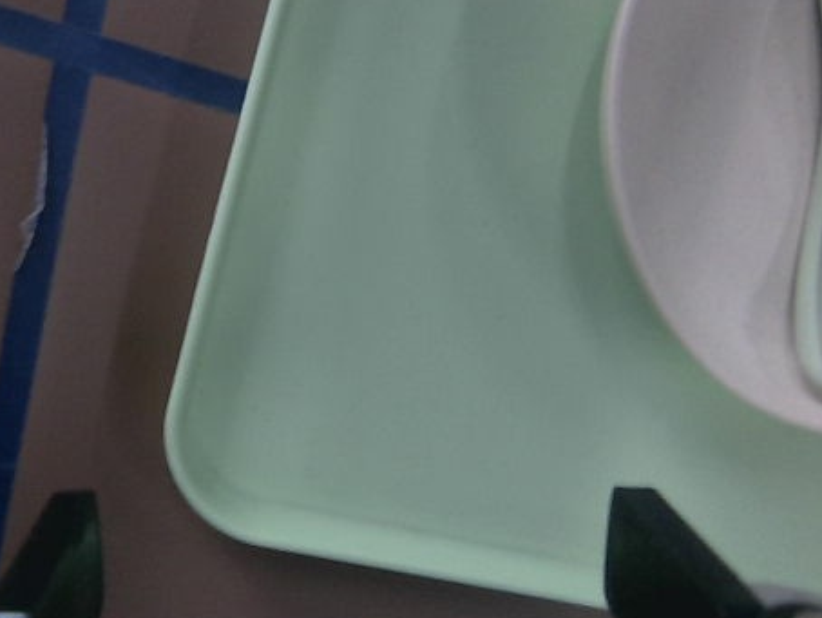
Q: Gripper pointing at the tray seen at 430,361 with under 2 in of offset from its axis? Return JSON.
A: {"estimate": true}
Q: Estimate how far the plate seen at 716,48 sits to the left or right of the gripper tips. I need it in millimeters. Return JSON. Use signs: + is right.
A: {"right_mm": 110}
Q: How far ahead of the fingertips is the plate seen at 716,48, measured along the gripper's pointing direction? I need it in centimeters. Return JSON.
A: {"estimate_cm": 11.2}
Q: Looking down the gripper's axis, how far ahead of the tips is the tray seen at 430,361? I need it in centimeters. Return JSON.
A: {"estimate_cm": 9.5}
